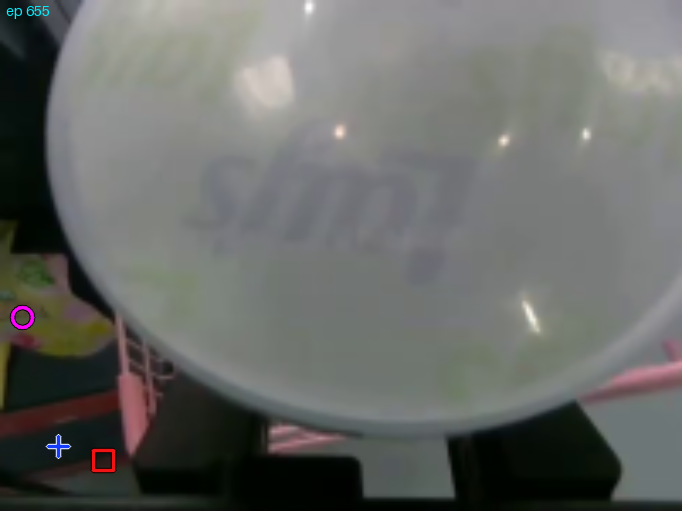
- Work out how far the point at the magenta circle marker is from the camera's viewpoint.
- Approx. 19.8 inches.
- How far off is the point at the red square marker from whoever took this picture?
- Approx. 36.8 inches.
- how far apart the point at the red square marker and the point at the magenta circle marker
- Approx. 22.6 inches.
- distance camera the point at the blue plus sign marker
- Approx. 36.6 inches.
